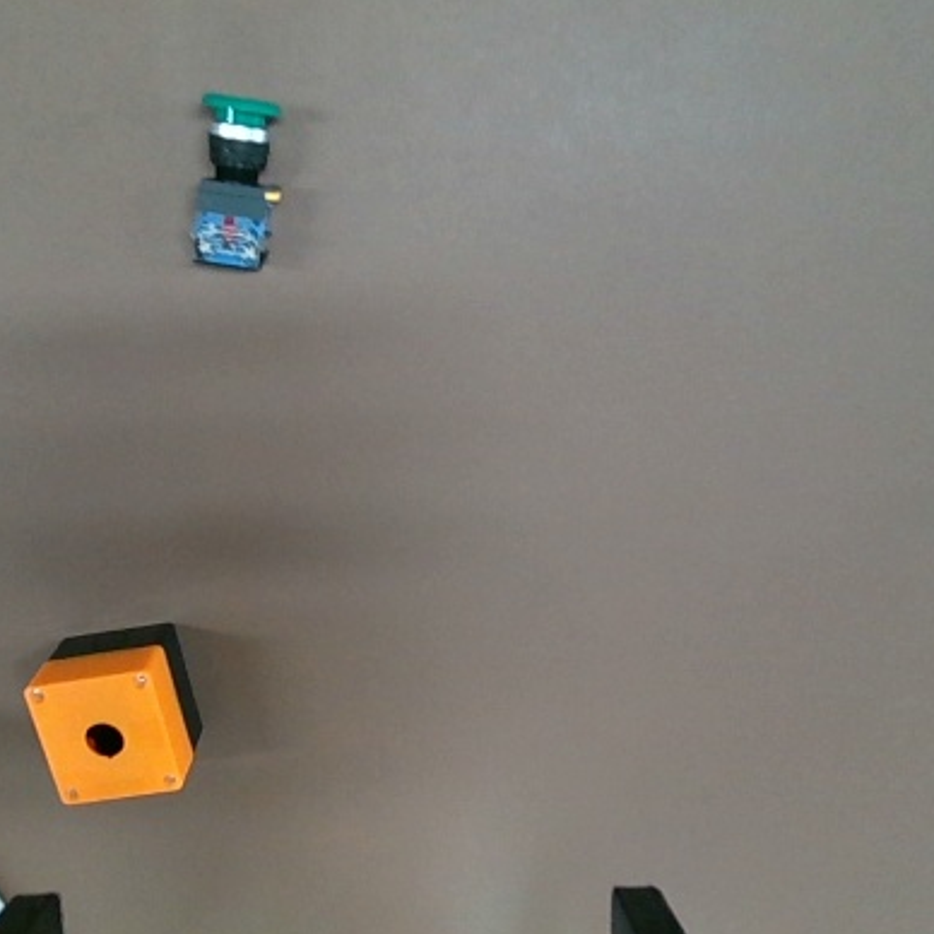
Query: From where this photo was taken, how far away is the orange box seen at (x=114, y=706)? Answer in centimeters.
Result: Estimated at 50.9 centimeters.
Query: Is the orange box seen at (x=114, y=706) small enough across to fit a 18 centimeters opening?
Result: Yes
